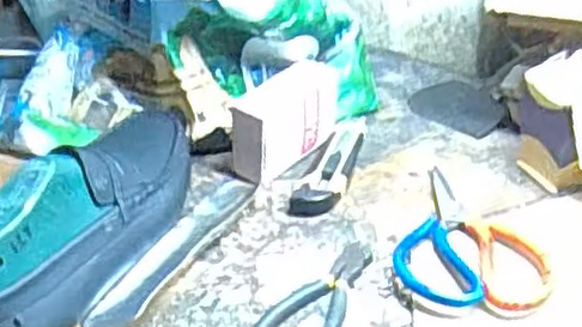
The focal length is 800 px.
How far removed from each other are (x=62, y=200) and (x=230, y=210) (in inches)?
6.15

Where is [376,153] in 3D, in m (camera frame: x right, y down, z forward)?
(0.075, -0.008, 0.722)

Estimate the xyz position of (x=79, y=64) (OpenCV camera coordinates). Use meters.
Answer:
(-0.189, -0.088, 0.717)

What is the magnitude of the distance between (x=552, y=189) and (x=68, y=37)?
425mm

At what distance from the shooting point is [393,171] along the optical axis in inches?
27.49

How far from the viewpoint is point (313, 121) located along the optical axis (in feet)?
2.302

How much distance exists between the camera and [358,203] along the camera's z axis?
0.657 m

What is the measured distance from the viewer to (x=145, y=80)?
2.507 ft

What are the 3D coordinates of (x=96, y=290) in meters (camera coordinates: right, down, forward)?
(-0.133, 0.087, 0.538)

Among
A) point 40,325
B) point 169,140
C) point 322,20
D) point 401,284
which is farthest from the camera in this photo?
point 322,20

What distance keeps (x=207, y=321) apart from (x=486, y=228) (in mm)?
219

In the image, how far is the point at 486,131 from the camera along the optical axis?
0.753 m

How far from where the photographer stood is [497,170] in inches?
27.34

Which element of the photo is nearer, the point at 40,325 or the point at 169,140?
the point at 40,325

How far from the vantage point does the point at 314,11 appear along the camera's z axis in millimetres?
708

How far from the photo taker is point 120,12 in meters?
0.728

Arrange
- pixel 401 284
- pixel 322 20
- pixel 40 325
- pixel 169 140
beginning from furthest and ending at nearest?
pixel 322 20 > pixel 169 140 > pixel 401 284 > pixel 40 325

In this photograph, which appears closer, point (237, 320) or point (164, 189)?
point (237, 320)

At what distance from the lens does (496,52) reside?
3.113ft

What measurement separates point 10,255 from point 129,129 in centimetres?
20.0

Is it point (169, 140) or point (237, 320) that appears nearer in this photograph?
point (237, 320)

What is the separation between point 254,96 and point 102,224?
0.191 meters

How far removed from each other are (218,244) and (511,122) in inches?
12.00
